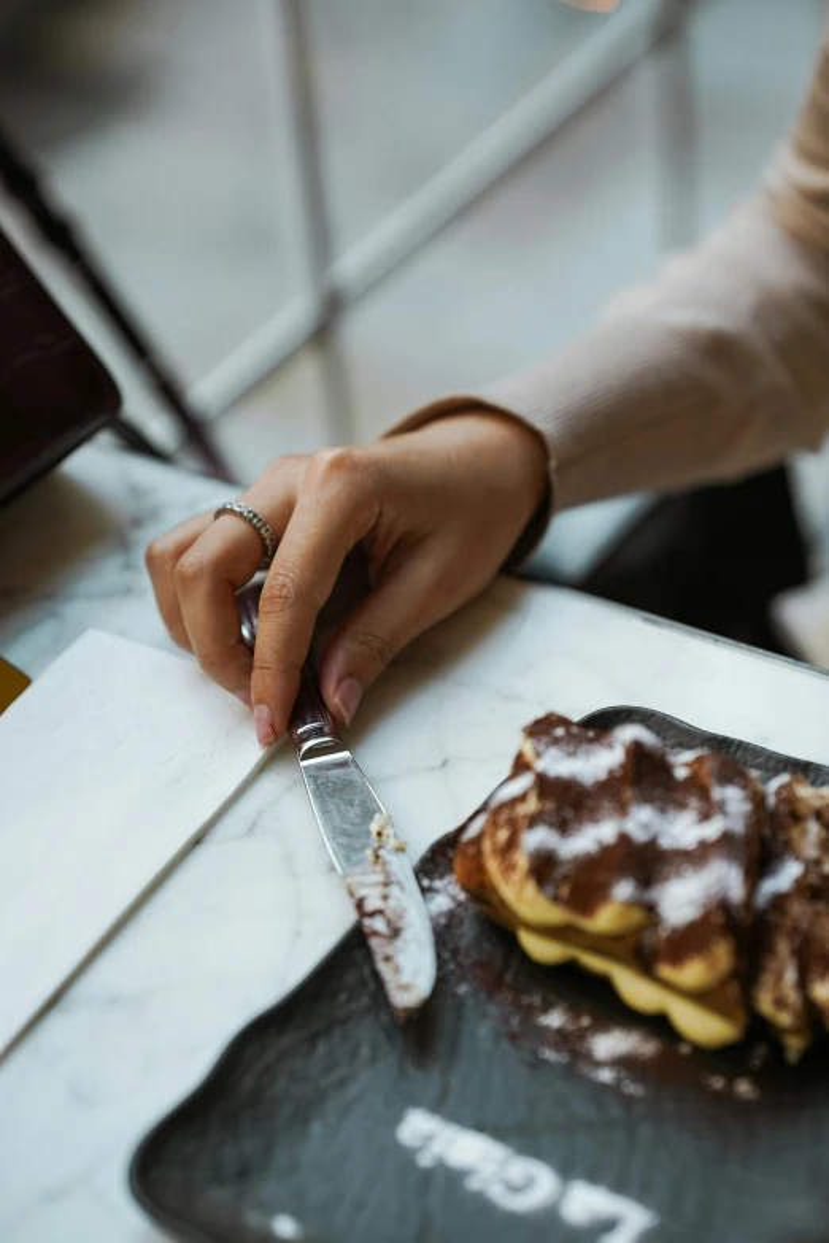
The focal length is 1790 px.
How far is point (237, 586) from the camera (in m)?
0.759
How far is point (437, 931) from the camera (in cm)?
66.1
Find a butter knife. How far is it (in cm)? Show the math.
Location: (358, 842)
Opposite edges: (253, 584), (424, 1000)
Apparent span = √((424 − 253)² + (1000 − 584)²) = 450 px
Physical span ≈ 17.0 cm
Distance from the camera = focal length × physical span ÷ apparent span = 1790 × 17.0 ÷ 450 = 67.6 cm
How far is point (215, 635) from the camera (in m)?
0.746
